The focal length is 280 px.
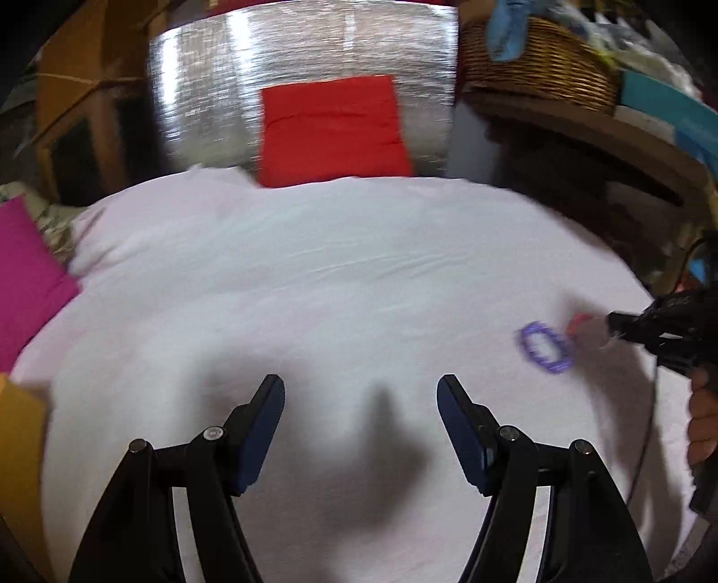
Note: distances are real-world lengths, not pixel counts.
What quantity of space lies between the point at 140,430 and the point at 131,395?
0.039m

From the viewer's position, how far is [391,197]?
0.444 meters

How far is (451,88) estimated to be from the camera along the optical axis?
0.653m

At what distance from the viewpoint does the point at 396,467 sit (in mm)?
140

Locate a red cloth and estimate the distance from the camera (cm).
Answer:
[334,130], 62.0 cm

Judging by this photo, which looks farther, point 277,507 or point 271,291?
point 271,291

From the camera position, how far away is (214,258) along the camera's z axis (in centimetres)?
31.5

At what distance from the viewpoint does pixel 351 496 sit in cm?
12.7

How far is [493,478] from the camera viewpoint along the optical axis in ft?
0.201

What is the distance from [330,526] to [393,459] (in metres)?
0.055

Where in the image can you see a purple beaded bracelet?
(533, 331)

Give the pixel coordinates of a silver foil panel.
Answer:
(202,90)

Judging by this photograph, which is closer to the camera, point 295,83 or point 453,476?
point 453,476

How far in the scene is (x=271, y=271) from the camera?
0.922ft

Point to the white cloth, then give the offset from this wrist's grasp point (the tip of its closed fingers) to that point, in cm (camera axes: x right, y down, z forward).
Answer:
(314, 269), offset (-4.4, -7.4, 15.2)

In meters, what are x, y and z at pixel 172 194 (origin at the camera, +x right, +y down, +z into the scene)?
(-0.363, -0.222, 0.416)

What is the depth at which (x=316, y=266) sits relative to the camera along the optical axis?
0.937ft

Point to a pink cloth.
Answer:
(27, 278)

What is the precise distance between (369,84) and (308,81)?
0.618ft

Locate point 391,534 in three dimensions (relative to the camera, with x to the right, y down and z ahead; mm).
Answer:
(18, 122, 110)

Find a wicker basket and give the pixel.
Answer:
[539, 67]

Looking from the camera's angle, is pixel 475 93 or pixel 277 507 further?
pixel 475 93

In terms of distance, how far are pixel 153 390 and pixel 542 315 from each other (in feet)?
1.185
